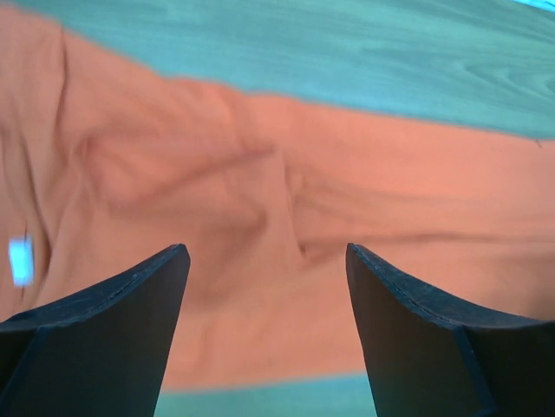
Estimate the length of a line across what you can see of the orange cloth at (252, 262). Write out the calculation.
Physical size: about 23.2 cm
Edges: (222, 384), (293, 99)
Size in pixels = sqrt((293 - 222)^2 + (384 - 99)^2) = 294 px
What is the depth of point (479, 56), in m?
0.294
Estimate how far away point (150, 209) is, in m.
0.245
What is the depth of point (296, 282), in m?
0.276
